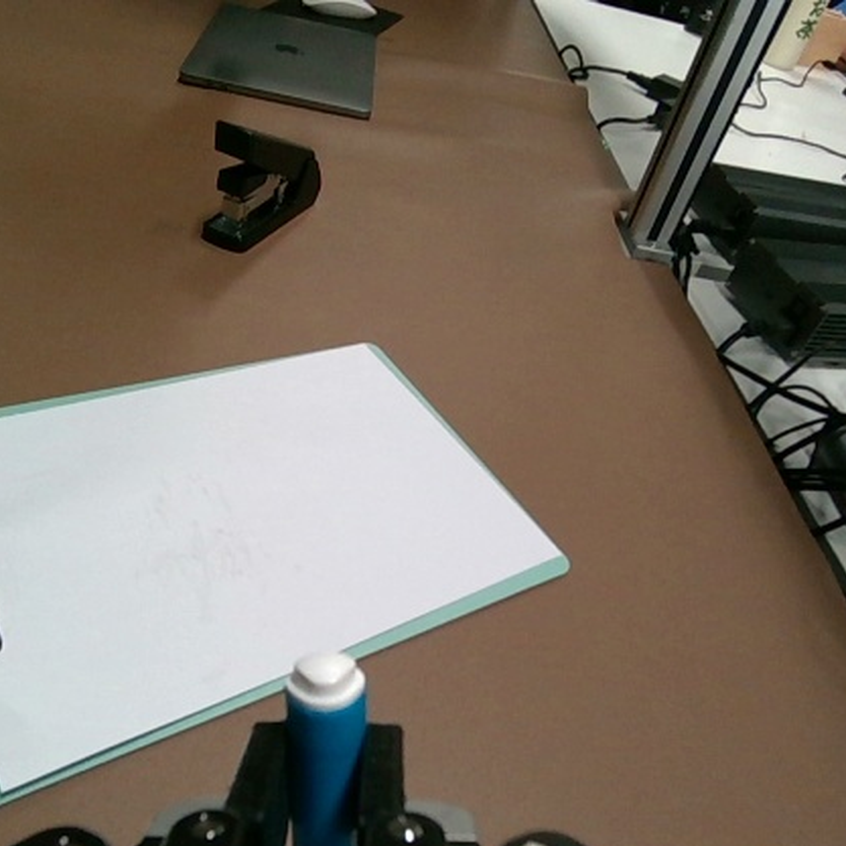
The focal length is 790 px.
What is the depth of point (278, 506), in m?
0.423
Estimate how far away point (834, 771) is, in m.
0.375
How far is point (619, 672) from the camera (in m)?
0.392
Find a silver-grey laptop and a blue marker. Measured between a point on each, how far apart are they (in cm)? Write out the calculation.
Silver-grey laptop: pixel (252, 51), depth ≈ 93.2 cm
Blue marker: pixel (325, 684), depth ≈ 14.2 cm
Gap across the image ≈ 57.9 cm
Depth gap = 93.2 − 14.2 = 79.0 cm
Straight-line distance = √(gap across the image² + depth gap²) = √(57.9² + 79.0²) = 97.9 cm
